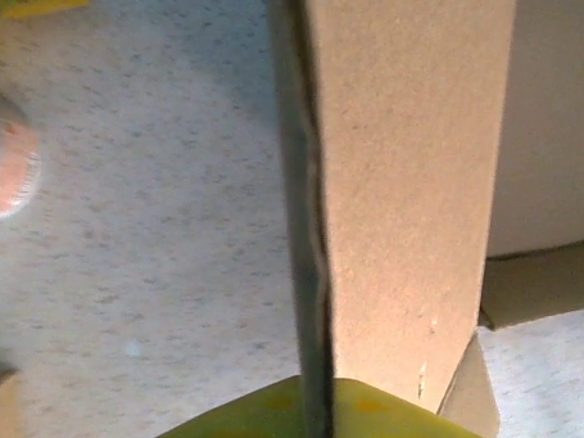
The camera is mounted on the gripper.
camera-to-point at (54, 72) distance - 11.2in
the point at (173, 324) camera range - 11.6in
camera-to-point at (96, 316) distance - 11.4in
viewer distance to the point at (530, 261) - 12.4in
depth reading for the point at (46, 362) - 11.3in
